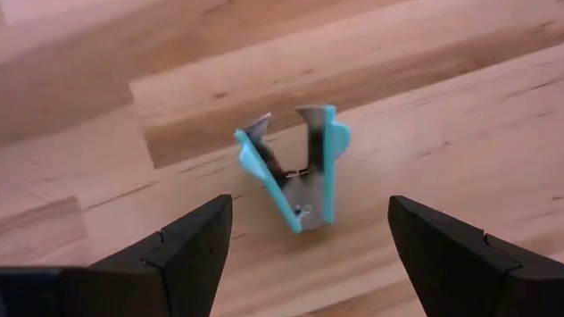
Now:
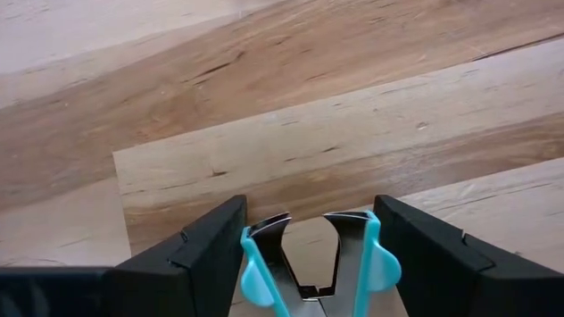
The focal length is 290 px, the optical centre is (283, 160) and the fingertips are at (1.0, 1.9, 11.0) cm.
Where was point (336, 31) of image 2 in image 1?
out of view
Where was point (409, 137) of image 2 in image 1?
[367, 59]
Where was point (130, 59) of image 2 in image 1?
[135, 5]
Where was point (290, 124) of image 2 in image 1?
[274, 54]
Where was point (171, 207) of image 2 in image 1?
[184, 125]
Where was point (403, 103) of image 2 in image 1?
[362, 33]
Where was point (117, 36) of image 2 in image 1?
out of view
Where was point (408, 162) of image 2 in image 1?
[367, 78]
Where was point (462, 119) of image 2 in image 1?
[405, 46]
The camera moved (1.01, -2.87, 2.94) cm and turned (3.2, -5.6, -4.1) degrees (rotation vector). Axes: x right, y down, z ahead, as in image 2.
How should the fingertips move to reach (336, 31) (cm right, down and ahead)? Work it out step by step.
In image 1: out of view, so can't triangulate
Depth by eye ≈ 10.9 cm
Right of the camera = (x - centre x) · depth / focal length = (336 - 283) · 10.9 / 290 = 2.0 cm
Down from the camera = (y - centre y) · depth / focal length = (31 - 160) · 10.9 / 290 = -4.8 cm
Offset = (right, down, depth) - fingertips = (2.0, -4.8, 10.9) - (1.0, 1.9, 11.0) = (1.0, -6.7, -0.1) cm
Between the fingers? no
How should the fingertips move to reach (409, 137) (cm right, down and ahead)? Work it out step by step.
In image 1: (367, 59)
Lens distortion: small
Corrected for the turn = (367, 59) rotated by (-3.2, 5.6, 4.1) degrees = (404, 81)
Parallax in y = 81 - 137 = -56 px
Pixels from centre = 81 - 160 = -79 px
Depth = (focal length · move down - pixels from centre · move ahead) / parallax = (290 · (-2.87) - (-79) · 2.94) / (-56) = (-832.3 - (-232.26)) / (-56) = -600.04 / (-56) = 10.7 cm
Right of the camera = (x - centre x) · depth / focal length = (409 - 283) · 10.7 / 290 = 4.6 cm
Down from the camera = (y - centre y) · depth / focal length = (137 - 160) · 10.7 / 290 = -0.8 cm
Offset = (right, down, depth) - fingertips = (4.6, -0.8, 10.7) - (1.0, 1.9, 11.0) = (3.6, -2.7, -0.3) cm
Between the fingers? no
